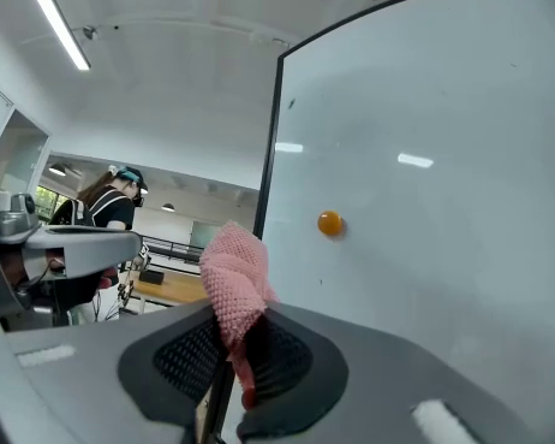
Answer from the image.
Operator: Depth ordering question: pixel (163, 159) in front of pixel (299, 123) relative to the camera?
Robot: No.
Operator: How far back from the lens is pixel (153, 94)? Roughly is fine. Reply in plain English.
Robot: 216 centimetres.
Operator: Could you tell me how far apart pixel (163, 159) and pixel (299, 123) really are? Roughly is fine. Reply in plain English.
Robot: I'd say 258 centimetres.
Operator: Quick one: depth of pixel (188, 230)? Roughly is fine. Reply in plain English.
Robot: 677 centimetres.
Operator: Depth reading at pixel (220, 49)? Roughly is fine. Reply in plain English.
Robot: About 172 centimetres.
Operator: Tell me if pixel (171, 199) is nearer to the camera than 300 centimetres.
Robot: No.
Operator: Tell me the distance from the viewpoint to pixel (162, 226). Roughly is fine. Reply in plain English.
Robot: Depth: 640 centimetres.
